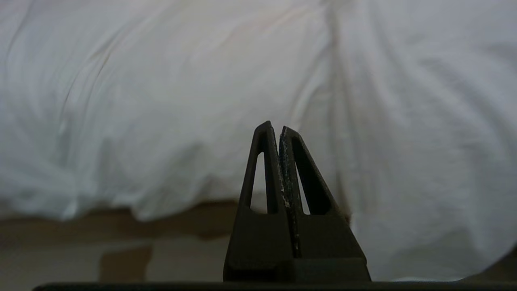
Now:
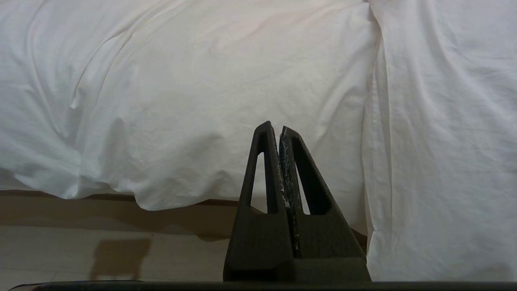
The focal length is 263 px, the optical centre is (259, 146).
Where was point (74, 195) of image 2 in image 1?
[73, 213]
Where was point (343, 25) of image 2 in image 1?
[305, 29]
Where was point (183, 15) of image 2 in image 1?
[157, 33]
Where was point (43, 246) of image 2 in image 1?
[44, 266]
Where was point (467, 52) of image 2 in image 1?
[413, 46]
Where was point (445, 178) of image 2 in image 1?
[405, 159]
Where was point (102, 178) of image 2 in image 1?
[98, 195]
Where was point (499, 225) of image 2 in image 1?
[454, 193]
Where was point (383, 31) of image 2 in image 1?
[339, 33]
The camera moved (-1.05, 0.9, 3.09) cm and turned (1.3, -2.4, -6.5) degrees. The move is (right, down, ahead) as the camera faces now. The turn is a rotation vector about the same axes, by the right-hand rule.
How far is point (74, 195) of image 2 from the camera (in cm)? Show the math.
Same point in image 1: (73, 213)
Lens distortion: small
Without the rotation = (73, 213) rotated by (-1.3, 2.4, 6.5) degrees = (82, 197)
Shift in x = 82 - 74 = 8 px, too small to triangulate
Depth by eye ≈ 42.5 cm
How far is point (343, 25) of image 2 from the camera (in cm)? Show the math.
Same point in image 1: (305, 29)
Lens distortion: small
Without the rotation = (305, 29) rotated by (-1.3, 2.4, 6.5) degrees = (329, 42)
Shift in y = 42 - 25 = 17 px
Pixels from centre = 42 - 146 = -104 px
Depth = (focal length * move down - pixels from centre * move ahead) / shift = (263 * 0.9 - (-104) * 3.09) / 17 = (236.7 - (-321.36)) / 17 = 558.06 / 17 = 32.8 cm
